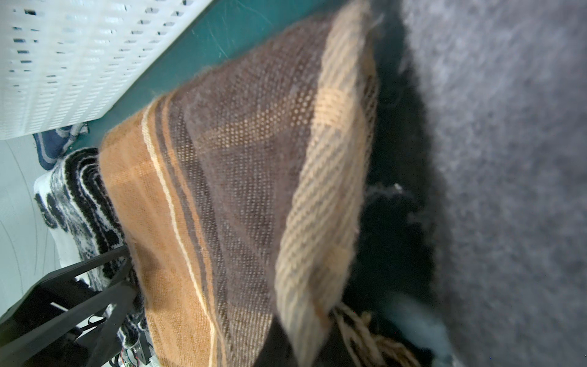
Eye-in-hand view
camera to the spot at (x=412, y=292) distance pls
9.0 cm
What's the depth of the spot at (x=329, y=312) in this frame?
7.1 cm
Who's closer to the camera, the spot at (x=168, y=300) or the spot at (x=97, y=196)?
The spot at (x=168, y=300)
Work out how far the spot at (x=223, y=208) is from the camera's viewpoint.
10.2 cm
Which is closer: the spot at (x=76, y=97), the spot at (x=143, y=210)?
The spot at (x=143, y=210)
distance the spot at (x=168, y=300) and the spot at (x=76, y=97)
18.3 cm
